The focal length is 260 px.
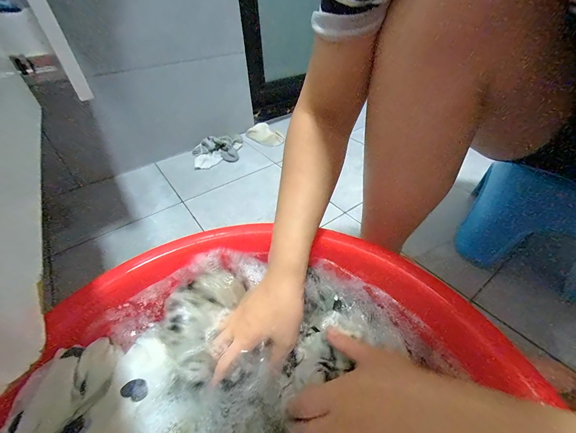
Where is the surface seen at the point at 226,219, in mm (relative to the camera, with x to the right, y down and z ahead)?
(-147, 8, 635)

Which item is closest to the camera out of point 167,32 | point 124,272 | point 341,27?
point 341,27

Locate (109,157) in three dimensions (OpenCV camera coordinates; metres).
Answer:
(-0.494, -0.163, 0.730)

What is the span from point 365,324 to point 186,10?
96.9cm

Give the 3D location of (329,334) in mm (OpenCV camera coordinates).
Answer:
(47, 131, 295)

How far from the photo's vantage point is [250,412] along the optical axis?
0.240 metres

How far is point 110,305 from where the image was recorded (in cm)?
31.3

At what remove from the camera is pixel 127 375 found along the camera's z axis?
0.263 meters

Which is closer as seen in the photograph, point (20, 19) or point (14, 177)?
point (20, 19)

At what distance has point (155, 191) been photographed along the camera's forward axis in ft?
2.361

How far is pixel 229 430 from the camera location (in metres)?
0.231

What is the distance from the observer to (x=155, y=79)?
2.390ft

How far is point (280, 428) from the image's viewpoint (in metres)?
0.240

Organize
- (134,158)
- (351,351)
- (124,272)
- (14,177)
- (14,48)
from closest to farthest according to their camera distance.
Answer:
1. (351,351)
2. (124,272)
3. (14,48)
4. (14,177)
5. (134,158)

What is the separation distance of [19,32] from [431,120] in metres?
0.556

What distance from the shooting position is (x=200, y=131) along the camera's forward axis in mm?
997

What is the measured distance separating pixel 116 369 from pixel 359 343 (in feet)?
0.823

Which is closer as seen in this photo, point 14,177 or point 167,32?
point 14,177

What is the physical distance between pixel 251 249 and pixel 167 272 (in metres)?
0.114

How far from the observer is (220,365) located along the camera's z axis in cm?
27.6

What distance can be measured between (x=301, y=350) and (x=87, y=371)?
213 millimetres

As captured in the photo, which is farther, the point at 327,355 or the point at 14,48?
the point at 14,48

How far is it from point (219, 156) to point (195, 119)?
230mm
